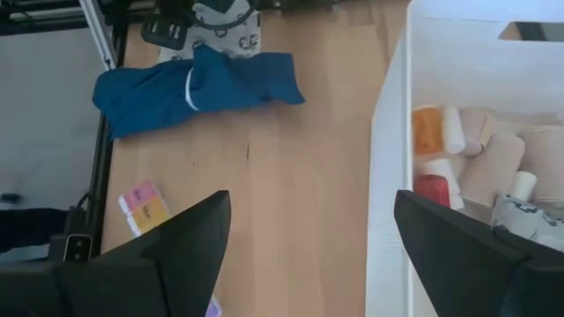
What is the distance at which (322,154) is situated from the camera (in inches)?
17.92

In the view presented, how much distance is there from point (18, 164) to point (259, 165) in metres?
1.521

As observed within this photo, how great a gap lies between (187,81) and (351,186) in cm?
29.4

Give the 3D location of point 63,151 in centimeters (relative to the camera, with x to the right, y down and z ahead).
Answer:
(-104.9, -2.7, 135.8)

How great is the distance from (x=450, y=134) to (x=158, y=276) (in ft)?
1.387

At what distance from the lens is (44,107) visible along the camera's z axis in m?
1.437

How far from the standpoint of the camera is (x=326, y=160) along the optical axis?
0.452 meters

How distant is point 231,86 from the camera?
16.46 inches

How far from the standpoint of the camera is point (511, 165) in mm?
383

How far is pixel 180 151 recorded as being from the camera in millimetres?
470

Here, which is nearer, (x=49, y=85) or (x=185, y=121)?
(x=185, y=121)

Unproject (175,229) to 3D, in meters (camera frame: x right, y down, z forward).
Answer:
(-0.028, 0.019, 0.075)

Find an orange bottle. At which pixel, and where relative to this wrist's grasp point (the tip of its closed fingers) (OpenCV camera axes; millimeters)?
(426, 132), offset (197, -54, 297)

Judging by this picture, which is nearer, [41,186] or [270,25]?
[270,25]

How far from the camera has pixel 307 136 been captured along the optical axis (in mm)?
466

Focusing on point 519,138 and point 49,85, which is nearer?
point 519,138

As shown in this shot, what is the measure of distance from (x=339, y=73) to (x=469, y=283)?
465 mm

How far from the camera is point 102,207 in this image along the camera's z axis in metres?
0.449
